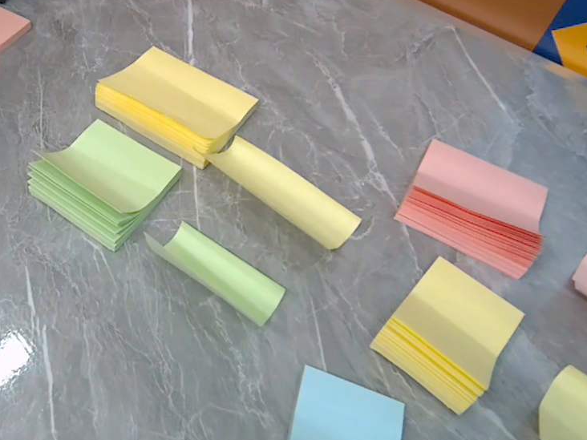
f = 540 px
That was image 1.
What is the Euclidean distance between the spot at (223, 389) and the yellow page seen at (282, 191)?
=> 13.4 cm.
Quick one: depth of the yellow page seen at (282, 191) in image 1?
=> 38.0 cm.
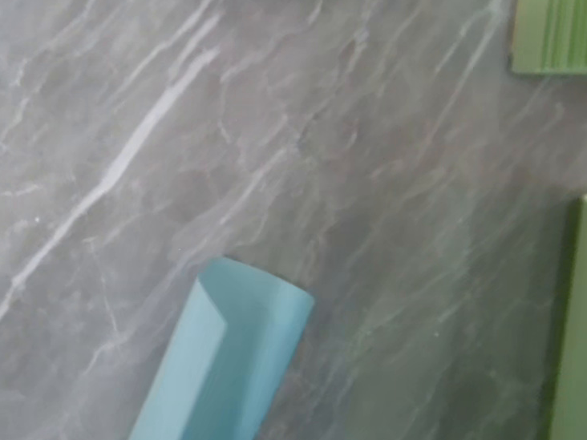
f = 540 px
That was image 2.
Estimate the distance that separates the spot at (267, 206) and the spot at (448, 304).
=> 4.8 cm.
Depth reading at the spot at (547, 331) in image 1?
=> 37.4 cm.
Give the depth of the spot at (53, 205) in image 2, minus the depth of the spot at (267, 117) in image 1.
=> -33.5 cm.
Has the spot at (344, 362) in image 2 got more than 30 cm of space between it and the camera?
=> No.
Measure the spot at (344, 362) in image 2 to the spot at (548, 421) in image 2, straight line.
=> 5.4 cm.
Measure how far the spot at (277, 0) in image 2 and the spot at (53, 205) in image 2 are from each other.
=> 5.7 cm.
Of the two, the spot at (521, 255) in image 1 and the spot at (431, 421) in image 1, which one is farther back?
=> The spot at (521, 255) in image 1.
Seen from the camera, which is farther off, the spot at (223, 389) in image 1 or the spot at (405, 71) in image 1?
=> The spot at (405, 71) in image 1.
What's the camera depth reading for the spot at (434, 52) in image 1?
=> 51.8 cm.
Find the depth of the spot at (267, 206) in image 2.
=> 11.5 cm.
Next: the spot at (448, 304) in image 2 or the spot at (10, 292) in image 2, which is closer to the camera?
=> The spot at (10, 292) in image 2.
